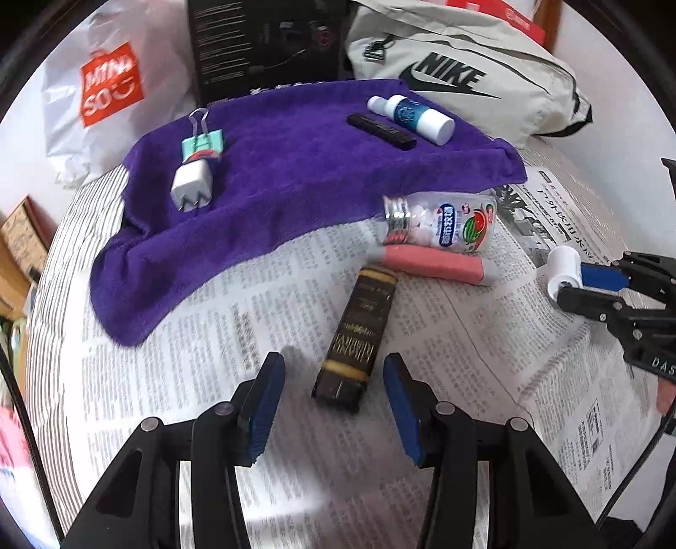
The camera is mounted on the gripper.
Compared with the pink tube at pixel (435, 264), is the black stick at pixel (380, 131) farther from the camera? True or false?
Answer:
true
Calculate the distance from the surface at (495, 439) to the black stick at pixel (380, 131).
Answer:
A straight line from the surface at (495, 439) to the black stick at pixel (380, 131) would be 26.2 centimeters long.
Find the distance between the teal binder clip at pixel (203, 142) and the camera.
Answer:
The scene depth at the teal binder clip at pixel (203, 142) is 19.8 centimeters.
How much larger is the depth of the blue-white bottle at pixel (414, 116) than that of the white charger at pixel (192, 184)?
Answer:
The depth of the blue-white bottle at pixel (414, 116) minus the depth of the white charger at pixel (192, 184) comes out to 6.3 centimeters.
